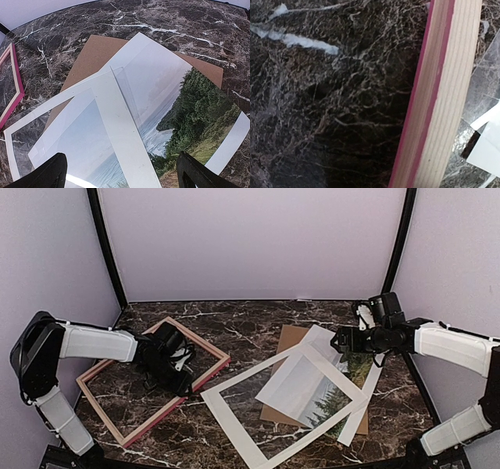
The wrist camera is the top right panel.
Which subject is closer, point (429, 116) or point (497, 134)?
point (429, 116)

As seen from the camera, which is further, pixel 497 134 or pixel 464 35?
pixel 497 134

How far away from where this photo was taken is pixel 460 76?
0.07 metres

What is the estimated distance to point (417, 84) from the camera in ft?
0.29

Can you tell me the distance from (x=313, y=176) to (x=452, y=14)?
0.358 ft

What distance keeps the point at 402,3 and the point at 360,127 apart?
6.8 centimetres

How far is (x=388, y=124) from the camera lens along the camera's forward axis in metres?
0.10

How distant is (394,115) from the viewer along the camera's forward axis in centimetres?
9.5

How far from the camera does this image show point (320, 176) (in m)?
0.10

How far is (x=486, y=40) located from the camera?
0.304 ft

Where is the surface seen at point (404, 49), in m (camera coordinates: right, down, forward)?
(0.014, -0.022, 0.092)

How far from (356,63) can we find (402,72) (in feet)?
0.08

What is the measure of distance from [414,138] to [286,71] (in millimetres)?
72

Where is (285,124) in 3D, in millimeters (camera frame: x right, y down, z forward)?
(-48, 16, 93)

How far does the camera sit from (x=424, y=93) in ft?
0.27

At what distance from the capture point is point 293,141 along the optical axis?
0.309 feet

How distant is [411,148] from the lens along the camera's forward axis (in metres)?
0.09

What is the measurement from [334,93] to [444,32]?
6.0 centimetres

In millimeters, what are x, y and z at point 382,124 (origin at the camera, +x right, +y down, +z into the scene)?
(4, 15, 95)

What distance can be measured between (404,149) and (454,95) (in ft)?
0.12
